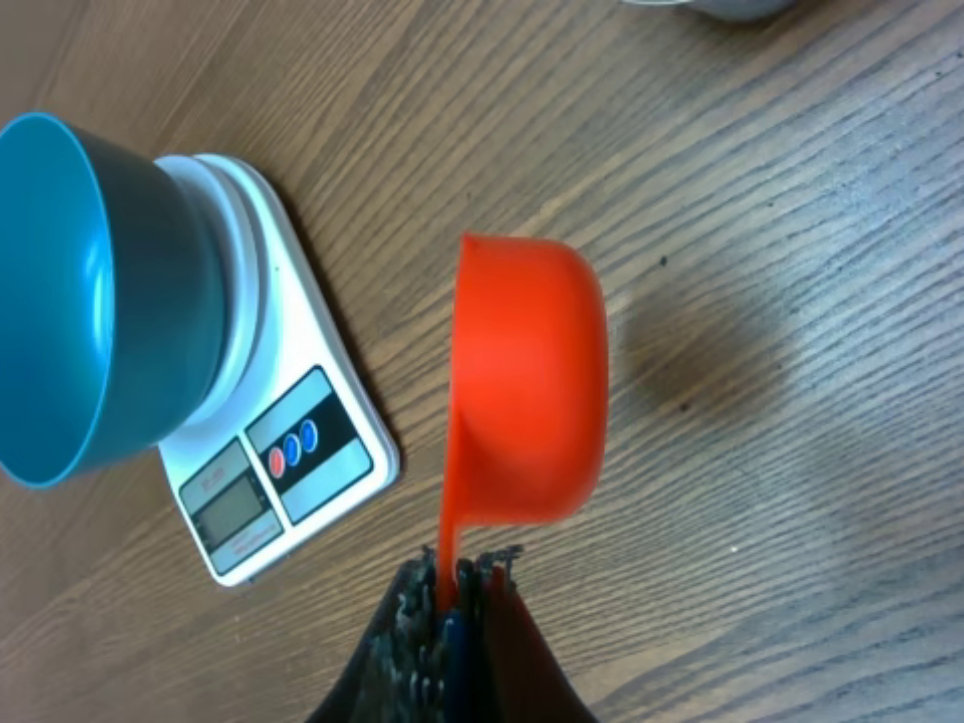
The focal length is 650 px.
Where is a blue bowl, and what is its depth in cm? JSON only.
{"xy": [89, 264], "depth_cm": 36.5}
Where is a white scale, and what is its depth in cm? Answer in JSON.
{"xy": [282, 452], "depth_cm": 31.7}
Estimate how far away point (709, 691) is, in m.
0.220
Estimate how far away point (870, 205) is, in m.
0.192
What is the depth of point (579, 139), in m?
0.246
